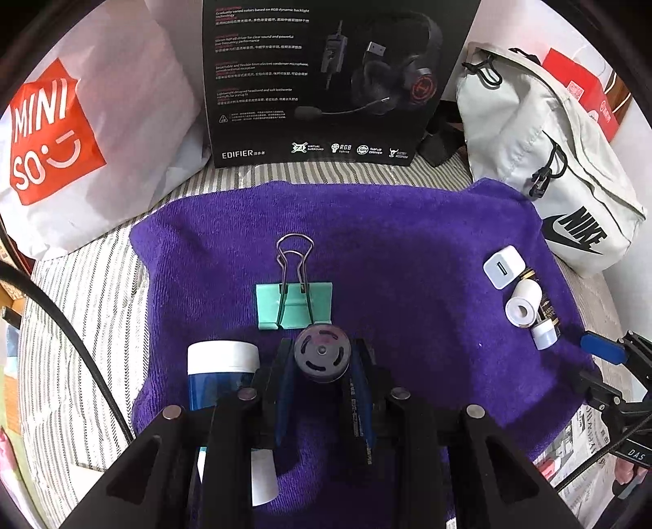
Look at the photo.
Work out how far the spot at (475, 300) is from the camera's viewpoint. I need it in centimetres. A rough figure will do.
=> approx. 17 centimetres
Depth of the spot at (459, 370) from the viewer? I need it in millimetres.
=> approx. 141 millimetres
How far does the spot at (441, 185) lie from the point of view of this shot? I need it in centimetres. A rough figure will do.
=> approx. 25 centimetres
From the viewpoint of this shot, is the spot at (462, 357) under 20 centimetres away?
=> yes
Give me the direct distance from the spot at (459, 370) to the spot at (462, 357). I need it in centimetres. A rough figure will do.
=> approx. 1 centimetre
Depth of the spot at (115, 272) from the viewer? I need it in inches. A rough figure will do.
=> approx. 6 inches
